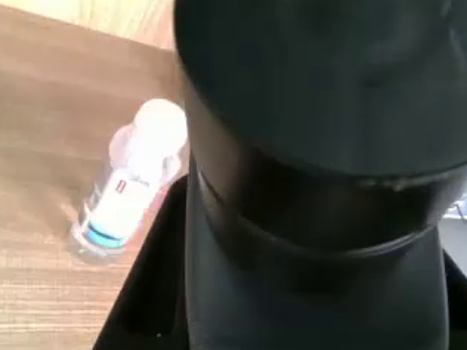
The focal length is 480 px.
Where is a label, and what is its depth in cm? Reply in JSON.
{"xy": [127, 192], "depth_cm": 41.4}
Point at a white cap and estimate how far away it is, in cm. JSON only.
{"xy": [160, 132], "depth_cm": 38.3}
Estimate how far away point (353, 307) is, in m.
0.071
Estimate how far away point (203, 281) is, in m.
0.072
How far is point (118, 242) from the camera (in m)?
0.479
